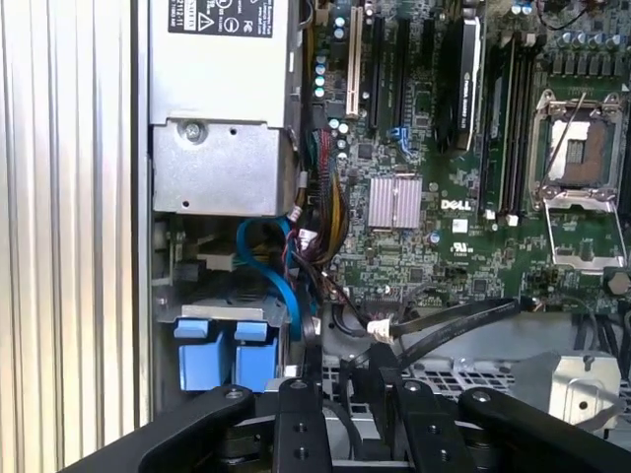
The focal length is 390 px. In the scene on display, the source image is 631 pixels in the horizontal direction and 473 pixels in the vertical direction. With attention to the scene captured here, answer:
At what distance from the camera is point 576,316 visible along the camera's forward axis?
360 mm

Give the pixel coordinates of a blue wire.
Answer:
(288, 294)

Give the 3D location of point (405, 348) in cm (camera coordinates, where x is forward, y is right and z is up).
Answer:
(33.5, 7.7, -9.3)

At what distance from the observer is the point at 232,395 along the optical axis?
11.0 cm

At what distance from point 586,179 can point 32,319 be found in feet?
1.71

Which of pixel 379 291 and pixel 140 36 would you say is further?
pixel 379 291

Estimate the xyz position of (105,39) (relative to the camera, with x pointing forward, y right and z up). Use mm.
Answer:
(344, -189, 180)

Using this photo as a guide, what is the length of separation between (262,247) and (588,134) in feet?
0.95

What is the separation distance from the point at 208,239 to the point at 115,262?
0.529 feet

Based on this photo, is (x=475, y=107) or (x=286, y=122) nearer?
(x=286, y=122)

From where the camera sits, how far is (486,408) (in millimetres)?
103

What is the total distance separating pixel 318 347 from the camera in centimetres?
25.2

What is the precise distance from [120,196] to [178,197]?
0.20 meters

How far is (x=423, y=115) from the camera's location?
0.33 metres

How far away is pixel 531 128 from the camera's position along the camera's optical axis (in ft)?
1.07

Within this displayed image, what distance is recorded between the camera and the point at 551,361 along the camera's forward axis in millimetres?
278

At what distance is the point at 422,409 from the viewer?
3.99 inches

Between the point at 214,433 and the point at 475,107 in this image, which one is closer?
the point at 214,433
